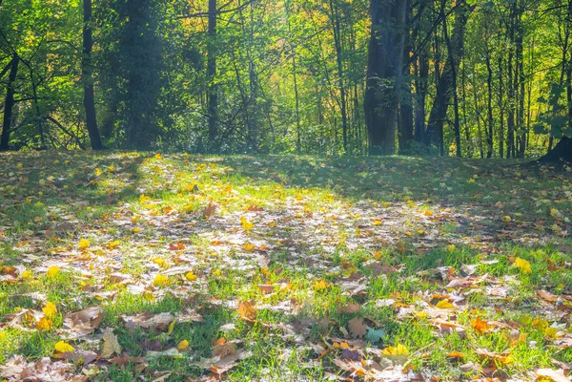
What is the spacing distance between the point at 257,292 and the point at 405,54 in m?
15.8

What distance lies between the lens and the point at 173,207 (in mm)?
6203

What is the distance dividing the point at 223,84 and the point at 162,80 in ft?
10.2

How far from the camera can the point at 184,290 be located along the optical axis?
3375 mm

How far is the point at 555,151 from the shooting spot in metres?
10.9

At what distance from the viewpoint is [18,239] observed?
15.5 feet

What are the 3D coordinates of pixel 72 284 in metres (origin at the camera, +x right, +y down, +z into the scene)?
(-1.54, 0.67, 3.47)

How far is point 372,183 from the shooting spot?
876 cm

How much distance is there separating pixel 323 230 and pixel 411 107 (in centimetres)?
1130

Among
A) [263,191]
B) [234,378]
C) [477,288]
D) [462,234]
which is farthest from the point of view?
[263,191]

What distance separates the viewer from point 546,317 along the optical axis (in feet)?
9.96

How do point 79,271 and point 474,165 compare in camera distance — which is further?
point 474,165

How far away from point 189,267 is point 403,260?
183 centimetres

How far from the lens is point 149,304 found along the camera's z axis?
3.10m

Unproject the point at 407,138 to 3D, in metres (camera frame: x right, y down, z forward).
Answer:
(4.34, -1.86, 17.16)

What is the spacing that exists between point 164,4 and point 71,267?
1436cm

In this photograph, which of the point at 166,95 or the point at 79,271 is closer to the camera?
the point at 79,271

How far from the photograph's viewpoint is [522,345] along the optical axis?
8.43ft

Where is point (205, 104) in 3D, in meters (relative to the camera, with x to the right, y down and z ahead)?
(-3.39, -3.63, 20.23)

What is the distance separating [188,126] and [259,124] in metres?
3.11

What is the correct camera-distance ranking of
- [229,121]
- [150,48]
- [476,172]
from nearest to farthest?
[476,172] → [150,48] → [229,121]

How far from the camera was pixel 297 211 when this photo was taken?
20.5ft

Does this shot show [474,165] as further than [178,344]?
Yes
